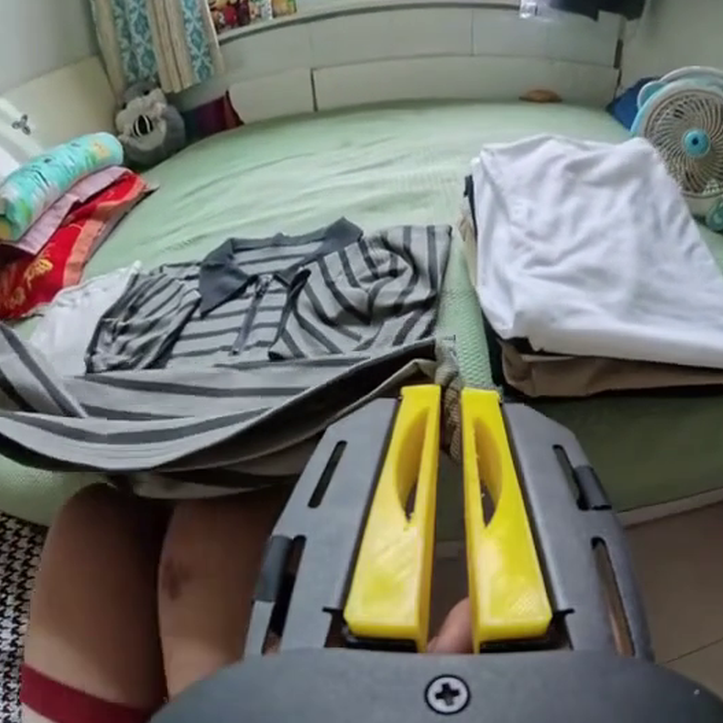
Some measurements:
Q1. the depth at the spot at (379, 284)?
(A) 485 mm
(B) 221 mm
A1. (A)

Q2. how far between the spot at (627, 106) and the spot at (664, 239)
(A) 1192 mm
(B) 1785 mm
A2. (A)

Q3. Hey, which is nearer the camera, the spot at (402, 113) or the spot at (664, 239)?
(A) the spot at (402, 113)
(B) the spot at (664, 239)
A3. (B)

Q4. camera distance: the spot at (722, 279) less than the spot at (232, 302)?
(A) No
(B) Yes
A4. (B)

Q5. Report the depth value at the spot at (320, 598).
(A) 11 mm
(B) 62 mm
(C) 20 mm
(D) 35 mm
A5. (B)

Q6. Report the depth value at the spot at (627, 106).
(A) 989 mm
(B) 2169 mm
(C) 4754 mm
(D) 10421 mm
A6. (A)

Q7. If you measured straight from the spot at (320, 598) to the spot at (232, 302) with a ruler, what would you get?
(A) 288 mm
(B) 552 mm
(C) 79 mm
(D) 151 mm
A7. (B)

